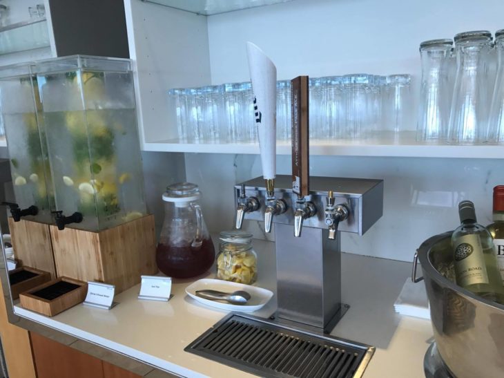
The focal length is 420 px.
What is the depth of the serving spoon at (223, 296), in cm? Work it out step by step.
Opposite edges: (195, 294), (250, 296)
Physical size across the line of sight ≈ 15.7 cm
Size in pixels = √((250 − 195)² + (296 − 294)²) = 55 px
Depth = focal length × physical size / size in pixels = 420 × 15.7 / 55 = 119.9 cm
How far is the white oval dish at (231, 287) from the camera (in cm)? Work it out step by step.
Opposite edges: (185, 288), (268, 303)
Physical size across the line of sight ≈ 24.7 cm
Size in pixels = √((268 − 185)² + (303 − 288)²) = 84 px
Depth = focal length × physical size / size in pixels = 420 × 24.7 / 84 = 123.5 cm
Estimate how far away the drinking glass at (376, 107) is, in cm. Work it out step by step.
Opposite edges: (377, 75), (376, 138)
Physical size across the line of sight ≈ 17.4 cm
Size in pixels = √((377 − 376)² + (138 − 75)²) = 63 px
Depth = focal length × physical size / size in pixels = 420 × 17.4 / 63 = 116.0 cm
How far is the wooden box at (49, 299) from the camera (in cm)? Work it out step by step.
Opposite edges: (24, 308), (86, 282)
Physical size across the line of sight ≈ 20.0 cm
Size in pixels = √((86 − 24)² + (308 − 282)²) = 67 px
Depth = focal length × physical size / size in pixels = 420 × 20.0 / 67 = 125.4 cm
